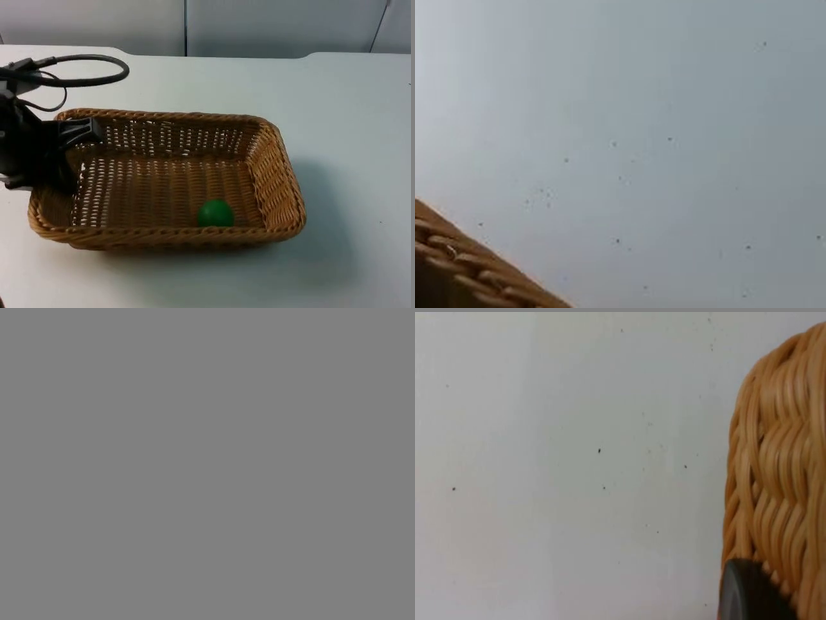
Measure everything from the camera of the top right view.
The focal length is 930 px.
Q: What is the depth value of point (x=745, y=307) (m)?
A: That's 0.402 meters.
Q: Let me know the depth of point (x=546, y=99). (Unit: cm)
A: 46.1 centimeters or so.
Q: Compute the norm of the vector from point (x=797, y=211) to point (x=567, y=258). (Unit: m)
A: Best guess: 0.106 meters.
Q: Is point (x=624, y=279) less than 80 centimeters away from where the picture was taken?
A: yes
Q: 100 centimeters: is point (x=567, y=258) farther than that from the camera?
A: no
